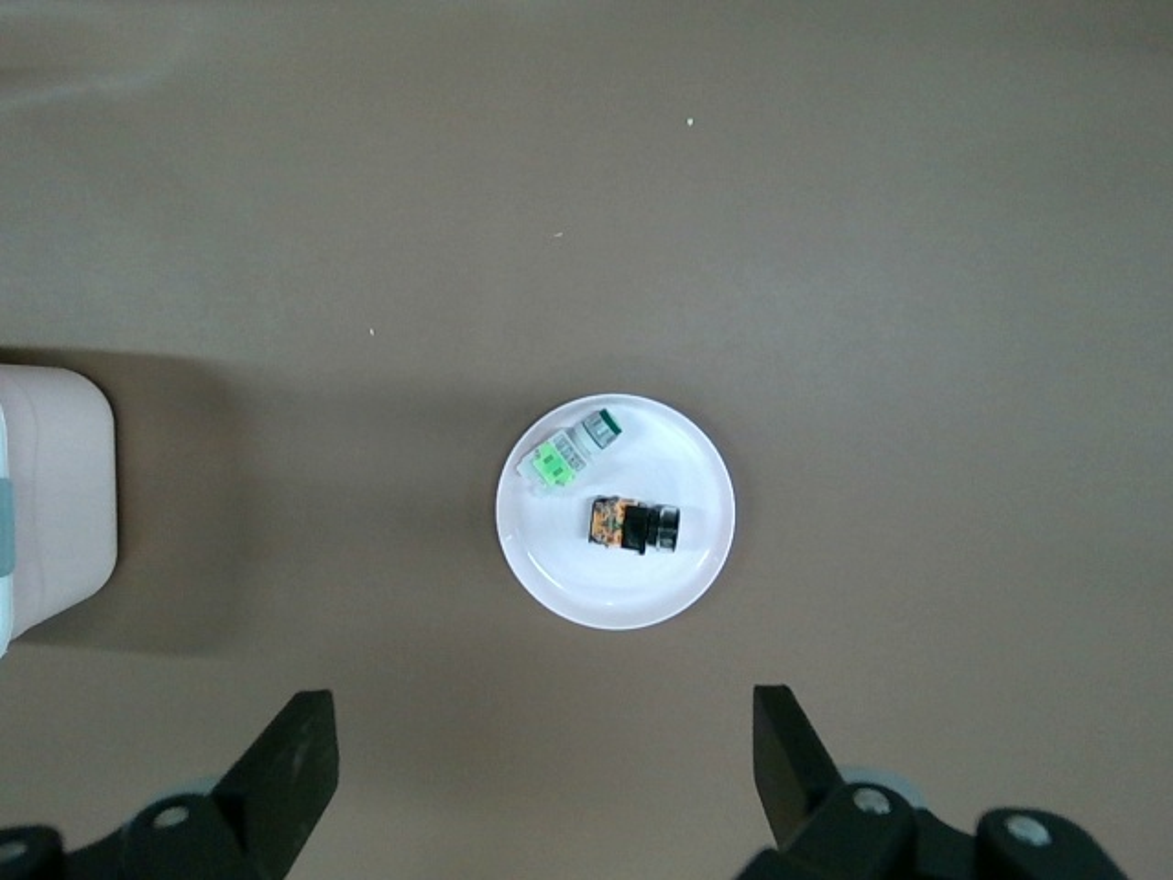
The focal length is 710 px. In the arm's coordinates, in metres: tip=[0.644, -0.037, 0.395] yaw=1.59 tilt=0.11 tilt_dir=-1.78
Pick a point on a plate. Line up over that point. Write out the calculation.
Plate: at (662, 462)
Spot straight below the gripper: (626, 472)
Offset right in the picture ≈ 0.028 m
Offset up in the picture ≈ 0.007 m
Picture right, in the arm's axes = (cos(yaw), sin(yaw)) = (cos(1.59), sin(1.59)) = (-0.019, 1.000)
Picture up, in the arm's axes = (-sin(yaw), cos(yaw)) = (-1.000, -0.019)
Move = offset right × picture right + offset up × picture up = 0.028 × (-0.019, 1.000) + 0.007 × (-1.000, -0.019) = (-0.008, 0.028) m
New position = tip + move = (0.644, -0.037) + (-0.008, 0.028) = (0.636, -0.009) m
Length of the move = √((-0.008)² + 0.028²) = 0.029 m
Lined up before moving (within 0.02 m)? 0.029 ≥ 0.02, so no
